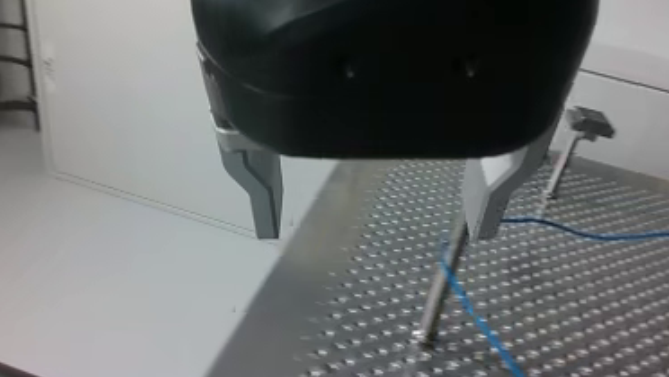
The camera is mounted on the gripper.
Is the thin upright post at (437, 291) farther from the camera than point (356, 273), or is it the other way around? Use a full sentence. Checking the thin upright post at (437, 291) against point (356, 273), the farther from the camera turns out to be point (356, 273).
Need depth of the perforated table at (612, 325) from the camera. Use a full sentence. The depth of the perforated table at (612, 325) is 0.47 metres.
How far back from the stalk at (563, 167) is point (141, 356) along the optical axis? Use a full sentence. Relative to the camera, point (141, 356) is deeper than the stalk at (563, 167) by 0.53 metres.
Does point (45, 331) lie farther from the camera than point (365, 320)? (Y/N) Y
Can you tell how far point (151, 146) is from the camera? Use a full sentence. Along the camera's viewing axis, point (151, 146) is 1.54 metres out.
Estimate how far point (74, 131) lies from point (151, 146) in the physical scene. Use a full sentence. Point (151, 146) and point (74, 131) are 0.25 metres apart.
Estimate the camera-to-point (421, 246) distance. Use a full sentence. Point (421, 246) lies at roughly 0.52 metres from the camera.
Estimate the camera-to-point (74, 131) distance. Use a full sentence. From the viewpoint of this photo, point (74, 131) is 1.59 metres away.
